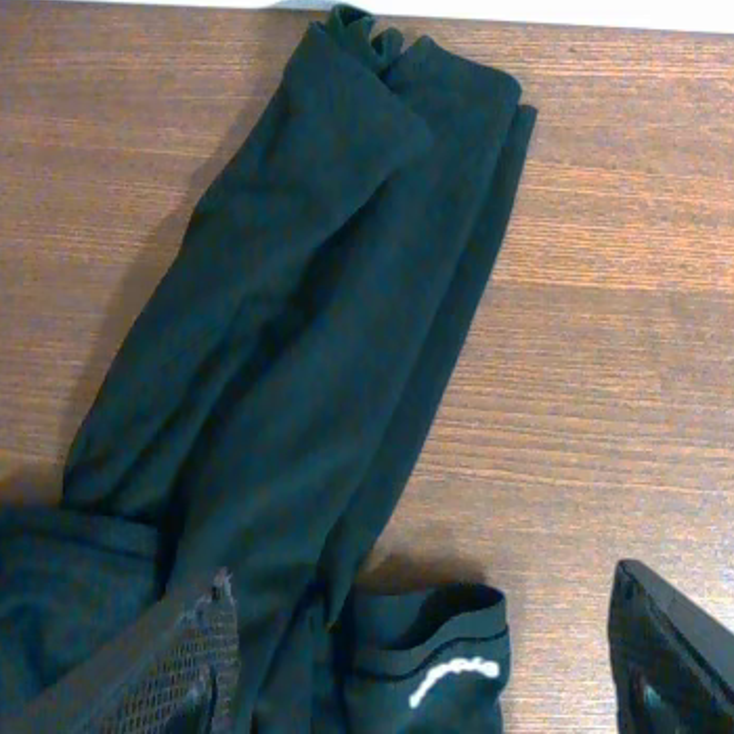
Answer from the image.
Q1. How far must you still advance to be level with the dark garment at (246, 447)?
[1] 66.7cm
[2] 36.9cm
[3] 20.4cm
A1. [3]

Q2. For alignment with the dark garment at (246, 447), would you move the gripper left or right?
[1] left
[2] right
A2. [1]

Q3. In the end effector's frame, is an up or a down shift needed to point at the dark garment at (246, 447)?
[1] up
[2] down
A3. [2]

